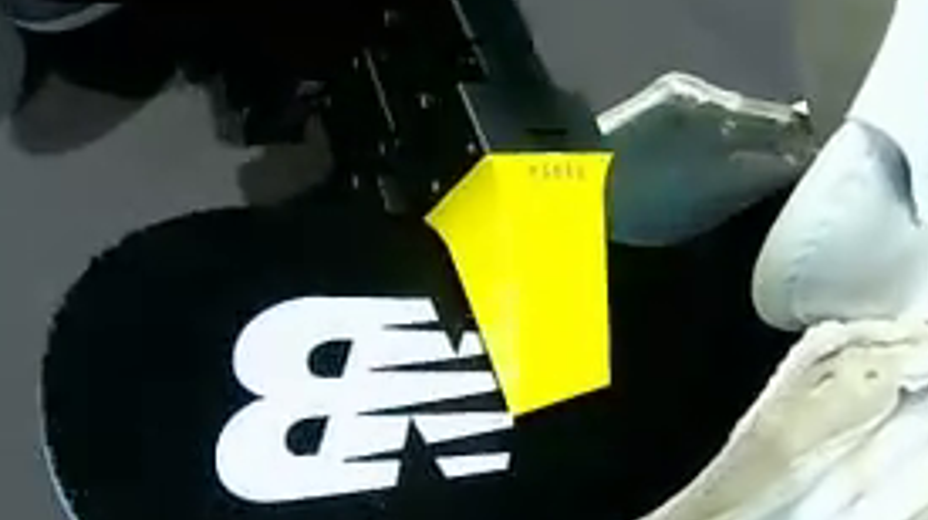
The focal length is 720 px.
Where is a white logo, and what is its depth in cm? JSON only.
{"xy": [393, 342], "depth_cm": 10.3}
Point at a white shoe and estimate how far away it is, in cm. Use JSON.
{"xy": [895, 386], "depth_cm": 10.9}
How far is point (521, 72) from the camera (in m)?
0.108
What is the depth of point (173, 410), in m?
0.085
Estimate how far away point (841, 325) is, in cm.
9.9
